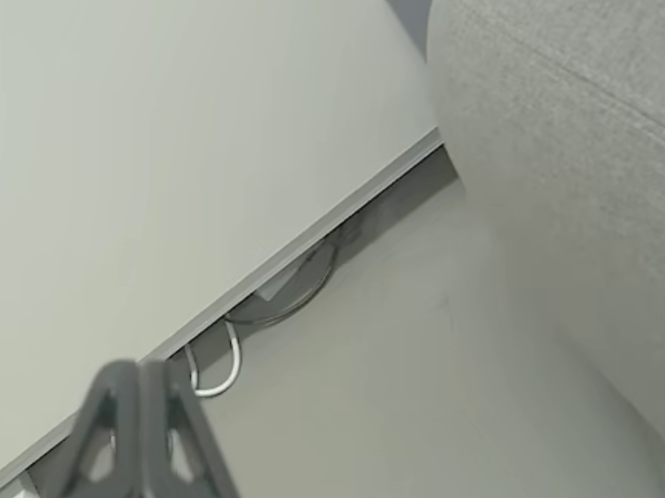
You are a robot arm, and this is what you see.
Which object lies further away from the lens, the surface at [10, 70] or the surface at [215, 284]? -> The surface at [215, 284].
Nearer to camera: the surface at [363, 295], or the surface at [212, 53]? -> The surface at [212, 53].
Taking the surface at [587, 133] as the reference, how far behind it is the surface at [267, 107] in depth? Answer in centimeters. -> ~40.7 cm.
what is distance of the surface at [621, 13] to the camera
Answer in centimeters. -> ~31.5 cm.
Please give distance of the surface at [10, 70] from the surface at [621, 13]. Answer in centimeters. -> ~48.2 cm.
